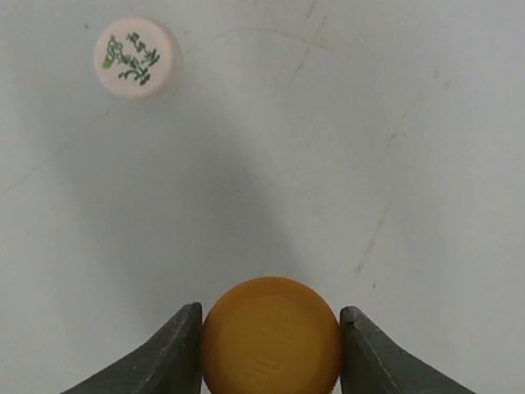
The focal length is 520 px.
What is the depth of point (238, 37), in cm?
18.9
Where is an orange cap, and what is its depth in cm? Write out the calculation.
Location: (272, 334)
Edge pixels: (202, 353), (340, 353)
Apparent size = 340 - 202 = 138 px
Real size ≈ 3.6 cm
Depth = focal length × real size / apparent size = 520 × 3.6 / 138 = 13.6 cm
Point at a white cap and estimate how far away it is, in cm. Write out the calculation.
Location: (137, 54)
Edge pixels: (95, 57), (180, 57)
Apparent size = 180 - 95 = 85 px
Real size ≈ 3.2 cm
Depth = focal length × real size / apparent size = 520 × 3.2 / 85 = 19.6 cm
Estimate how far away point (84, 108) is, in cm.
19.4
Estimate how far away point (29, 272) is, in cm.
19.8
